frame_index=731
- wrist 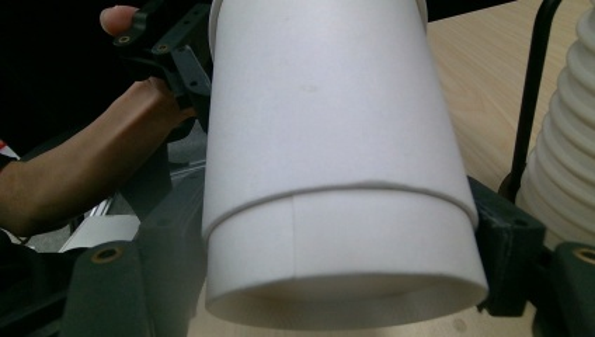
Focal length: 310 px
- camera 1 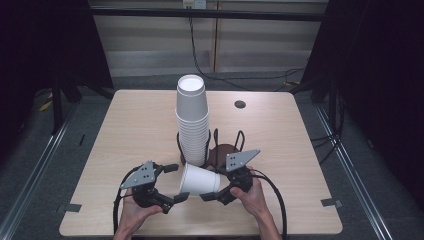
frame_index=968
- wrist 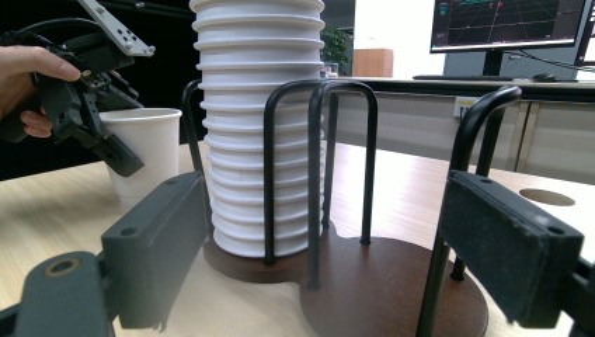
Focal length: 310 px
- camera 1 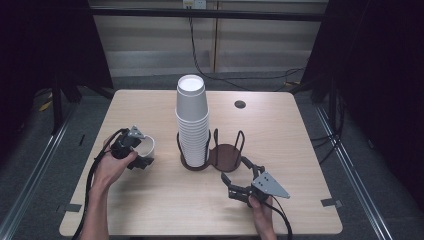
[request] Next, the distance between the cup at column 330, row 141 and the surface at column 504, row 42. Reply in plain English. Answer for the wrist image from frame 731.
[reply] The estimated distance from the surface at column 504, row 42 to the cup at column 330, row 141 is 40.5 cm.
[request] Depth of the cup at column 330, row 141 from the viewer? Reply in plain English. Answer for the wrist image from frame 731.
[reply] The cup at column 330, row 141 is at a depth of 5.4 cm.
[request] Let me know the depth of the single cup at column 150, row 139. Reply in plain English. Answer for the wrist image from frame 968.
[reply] The camera is separated from the single cup at column 150, row 139 by 29.7 cm.
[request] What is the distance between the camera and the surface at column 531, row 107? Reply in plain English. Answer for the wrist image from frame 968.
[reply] The estimated depth of the surface at column 531, row 107 from the camera is 118.9 cm.
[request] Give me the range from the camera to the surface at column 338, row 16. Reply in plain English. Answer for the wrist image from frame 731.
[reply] Seen from the camera, the surface at column 338, row 16 lies at a depth of 6.2 cm.
